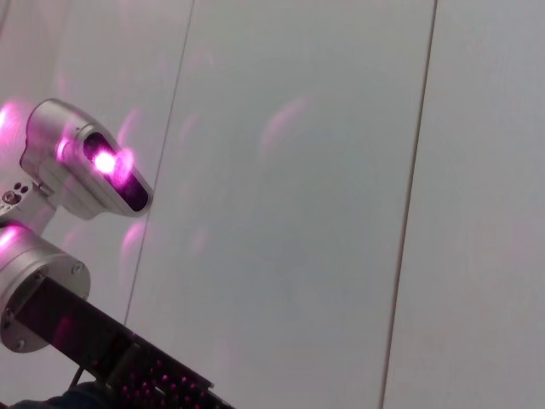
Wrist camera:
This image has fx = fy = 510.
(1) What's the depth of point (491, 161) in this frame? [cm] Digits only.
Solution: 42.9
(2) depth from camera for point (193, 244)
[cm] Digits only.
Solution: 58.9
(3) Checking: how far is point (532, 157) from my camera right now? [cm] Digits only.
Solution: 41.3
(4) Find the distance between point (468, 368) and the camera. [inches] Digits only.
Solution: 15.8
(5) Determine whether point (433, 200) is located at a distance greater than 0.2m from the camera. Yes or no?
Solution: Yes.
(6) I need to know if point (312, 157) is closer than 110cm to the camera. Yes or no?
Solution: Yes.
